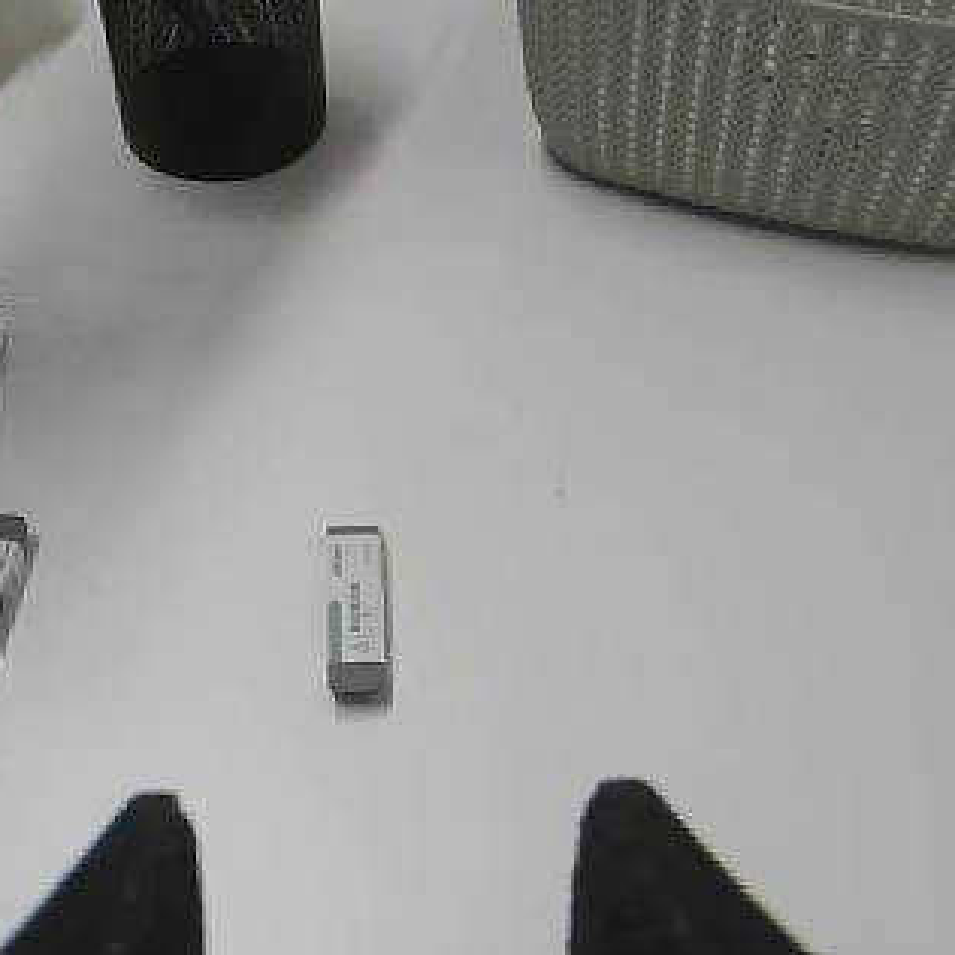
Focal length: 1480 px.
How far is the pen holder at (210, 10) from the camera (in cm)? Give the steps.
Real span ~ 6.9 cm
Opposite edges: (114, 57), (322, 43)
Span in the image = sqrt((322 - 114)**2 + (57 - 43)**2) = 208 px
Depth = focal length * real span / span in the image = 1480 * 6.9 / 208 = 49.1 cm
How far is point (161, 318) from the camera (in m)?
0.47
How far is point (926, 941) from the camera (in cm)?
34.2
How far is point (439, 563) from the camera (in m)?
0.41
